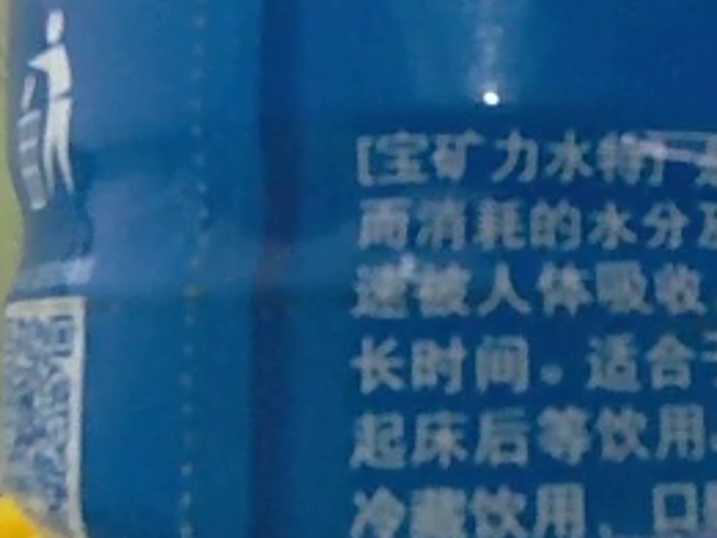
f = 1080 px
How far off is the bottle seen at (504, 100) from whoever took this picture?
5.7 centimetres.
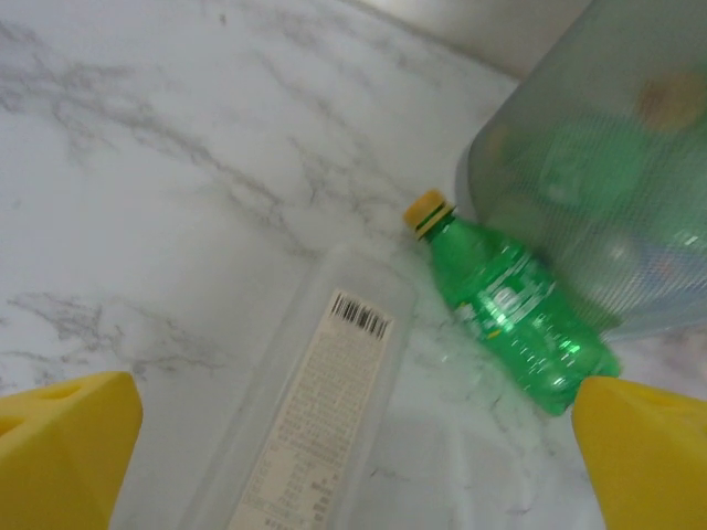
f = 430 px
How far off is the barcode label seen at (322, 410) from whoever took this picture?
17.4 centimetres.
